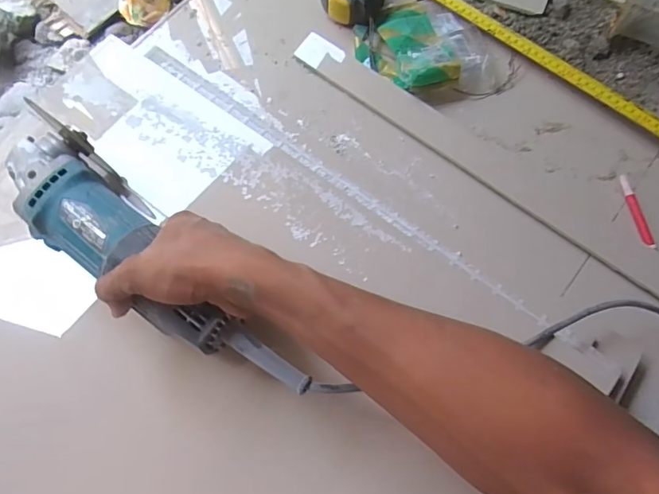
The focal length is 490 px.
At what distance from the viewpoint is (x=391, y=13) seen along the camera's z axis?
2.139 feet

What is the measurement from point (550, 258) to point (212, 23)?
1.711 feet

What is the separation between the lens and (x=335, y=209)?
45.6 centimetres

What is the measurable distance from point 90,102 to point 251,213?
0.215 meters

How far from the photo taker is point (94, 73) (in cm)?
53.6

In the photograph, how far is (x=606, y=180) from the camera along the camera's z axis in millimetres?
558

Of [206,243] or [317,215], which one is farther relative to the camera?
[317,215]

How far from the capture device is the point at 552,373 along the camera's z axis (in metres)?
0.262

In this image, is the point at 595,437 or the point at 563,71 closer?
the point at 595,437

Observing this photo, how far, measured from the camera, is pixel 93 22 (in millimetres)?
790

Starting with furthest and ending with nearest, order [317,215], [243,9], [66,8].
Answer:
[66,8] > [243,9] > [317,215]

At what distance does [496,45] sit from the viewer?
628mm

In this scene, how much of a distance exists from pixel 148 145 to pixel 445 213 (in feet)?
1.054

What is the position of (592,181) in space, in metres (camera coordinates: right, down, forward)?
(0.304, -0.075, 0.562)

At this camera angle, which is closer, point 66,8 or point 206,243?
point 206,243

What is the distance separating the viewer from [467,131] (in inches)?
23.06

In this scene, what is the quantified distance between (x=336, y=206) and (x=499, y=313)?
0.584ft

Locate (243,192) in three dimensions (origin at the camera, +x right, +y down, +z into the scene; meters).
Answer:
(-0.082, -0.052, 0.471)

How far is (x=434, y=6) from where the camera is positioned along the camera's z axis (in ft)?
2.149

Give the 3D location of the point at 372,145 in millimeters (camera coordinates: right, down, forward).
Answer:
(52, -120, 583)

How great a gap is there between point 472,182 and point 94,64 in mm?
439

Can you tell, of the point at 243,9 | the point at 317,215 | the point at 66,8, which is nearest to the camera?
the point at 317,215

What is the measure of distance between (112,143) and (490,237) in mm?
403
